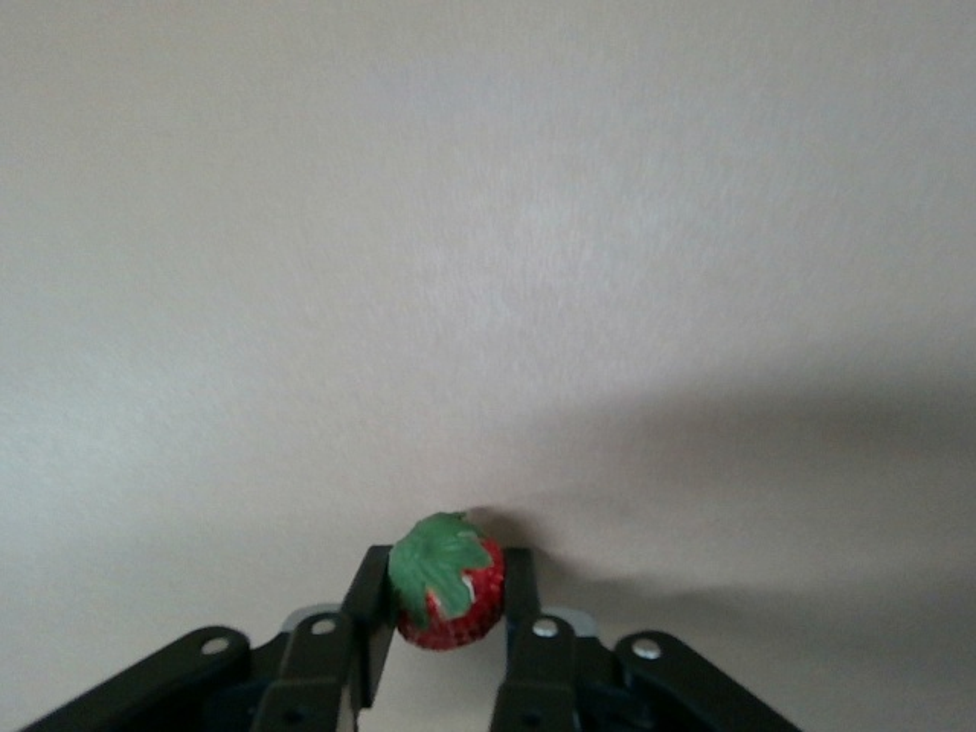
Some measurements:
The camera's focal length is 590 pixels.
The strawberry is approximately 2.7 centimeters in width.
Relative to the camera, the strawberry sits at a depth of 13.2 centimeters.
